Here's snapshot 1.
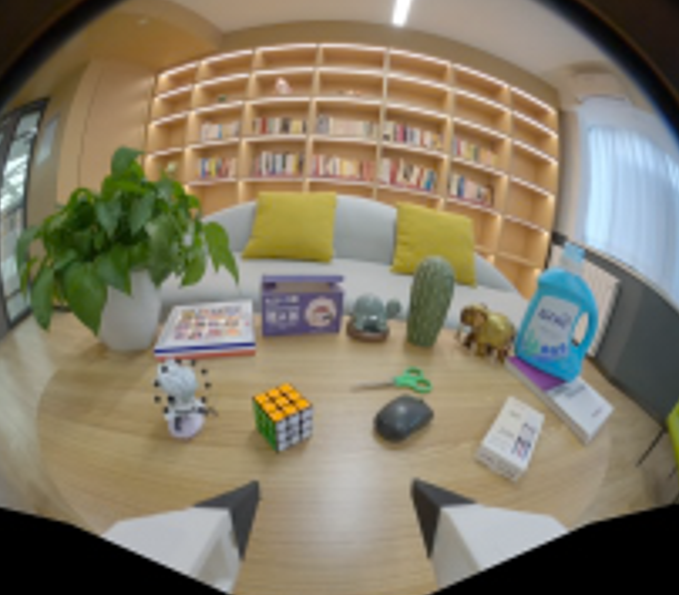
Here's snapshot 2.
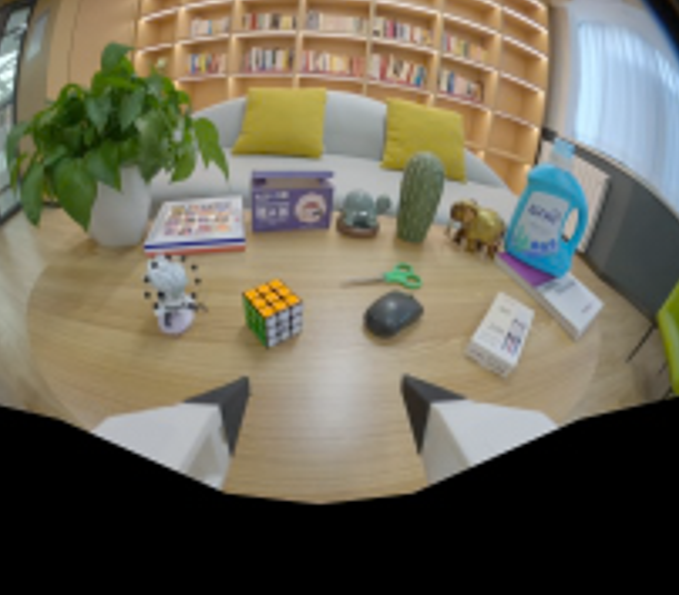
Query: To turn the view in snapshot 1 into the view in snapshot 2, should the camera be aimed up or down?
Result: Down.
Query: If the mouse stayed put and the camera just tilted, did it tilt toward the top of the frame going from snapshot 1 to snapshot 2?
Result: No.
